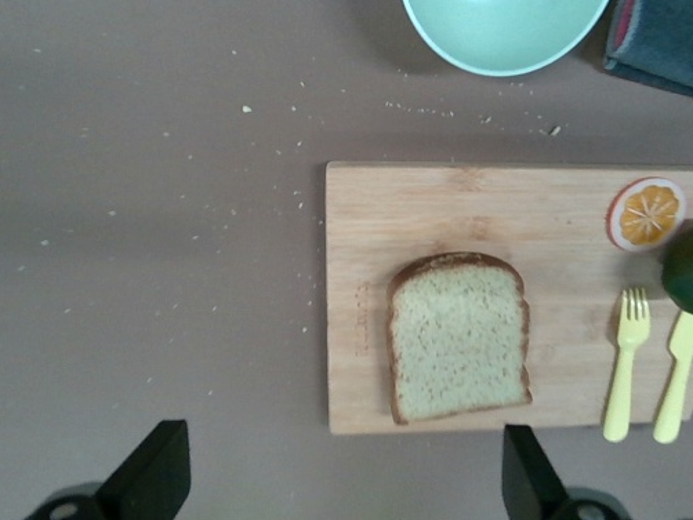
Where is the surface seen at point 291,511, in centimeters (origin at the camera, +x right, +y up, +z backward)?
(-5.2, -24.2, -52.7)

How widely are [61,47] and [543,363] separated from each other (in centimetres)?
41.6

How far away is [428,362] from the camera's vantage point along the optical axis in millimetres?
413

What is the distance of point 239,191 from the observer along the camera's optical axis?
378 millimetres

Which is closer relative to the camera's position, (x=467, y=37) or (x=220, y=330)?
(x=467, y=37)

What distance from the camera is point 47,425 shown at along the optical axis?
18.54 inches

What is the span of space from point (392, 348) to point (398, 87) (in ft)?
0.625

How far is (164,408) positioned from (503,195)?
328 millimetres

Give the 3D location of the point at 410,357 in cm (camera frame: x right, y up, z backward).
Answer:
(5.0, -7.5, -41.0)

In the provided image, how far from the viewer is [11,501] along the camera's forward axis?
20.09 inches

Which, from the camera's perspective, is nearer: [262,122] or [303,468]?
[262,122]

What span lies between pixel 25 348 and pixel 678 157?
51.7 centimetres

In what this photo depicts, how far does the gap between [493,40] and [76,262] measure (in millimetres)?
326

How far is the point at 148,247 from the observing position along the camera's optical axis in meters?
0.397

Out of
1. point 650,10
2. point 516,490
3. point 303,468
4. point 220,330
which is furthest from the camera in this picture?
point 303,468

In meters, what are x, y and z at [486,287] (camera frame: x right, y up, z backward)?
(0.102, -0.020, -0.383)

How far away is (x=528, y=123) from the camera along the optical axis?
358 mm

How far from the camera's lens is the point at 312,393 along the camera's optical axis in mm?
462

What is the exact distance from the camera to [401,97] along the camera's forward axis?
1.147 ft

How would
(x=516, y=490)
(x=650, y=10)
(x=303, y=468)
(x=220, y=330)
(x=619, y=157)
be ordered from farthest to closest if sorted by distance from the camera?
(x=303, y=468)
(x=220, y=330)
(x=619, y=157)
(x=650, y=10)
(x=516, y=490)

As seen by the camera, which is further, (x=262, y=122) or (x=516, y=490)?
(x=262, y=122)

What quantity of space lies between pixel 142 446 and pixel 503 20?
11.66 inches

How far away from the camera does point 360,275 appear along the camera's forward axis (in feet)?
1.294
